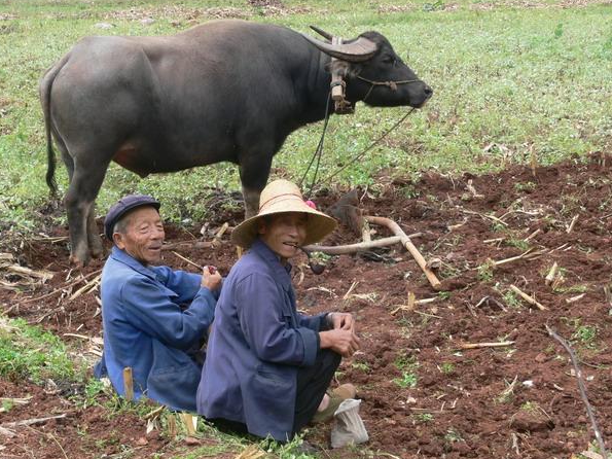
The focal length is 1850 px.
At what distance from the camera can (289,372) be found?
8.08 metres

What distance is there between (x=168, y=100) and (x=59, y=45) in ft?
71.7

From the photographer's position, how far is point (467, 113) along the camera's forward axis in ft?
68.0

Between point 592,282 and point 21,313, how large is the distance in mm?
3702

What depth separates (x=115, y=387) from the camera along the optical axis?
883cm

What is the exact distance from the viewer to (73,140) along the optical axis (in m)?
13.1

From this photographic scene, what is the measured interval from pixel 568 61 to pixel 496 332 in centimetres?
1684

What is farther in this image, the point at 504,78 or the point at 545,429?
the point at 504,78

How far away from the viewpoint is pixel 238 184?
664 inches

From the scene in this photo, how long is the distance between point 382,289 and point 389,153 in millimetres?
5549

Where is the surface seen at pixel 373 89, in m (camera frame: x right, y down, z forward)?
(0.57, -1.17, 15.45)

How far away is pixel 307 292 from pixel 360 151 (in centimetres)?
589

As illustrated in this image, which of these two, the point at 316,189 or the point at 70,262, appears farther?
the point at 316,189

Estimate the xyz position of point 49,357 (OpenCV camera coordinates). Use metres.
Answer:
(-1.36, 0.68, 9.77)

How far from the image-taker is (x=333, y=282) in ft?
42.1

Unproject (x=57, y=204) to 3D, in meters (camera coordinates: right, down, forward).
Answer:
(-2.13, -0.22, 15.80)

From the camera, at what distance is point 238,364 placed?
26.5 feet

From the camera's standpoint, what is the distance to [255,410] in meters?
8.05

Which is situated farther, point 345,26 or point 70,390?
point 345,26

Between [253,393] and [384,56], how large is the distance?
765 centimetres

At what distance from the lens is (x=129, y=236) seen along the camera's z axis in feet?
29.0

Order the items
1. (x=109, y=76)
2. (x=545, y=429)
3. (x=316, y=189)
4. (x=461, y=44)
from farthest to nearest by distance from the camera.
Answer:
(x=461, y=44) → (x=316, y=189) → (x=109, y=76) → (x=545, y=429)

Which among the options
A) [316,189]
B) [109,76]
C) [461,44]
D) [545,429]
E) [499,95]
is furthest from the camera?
[461,44]
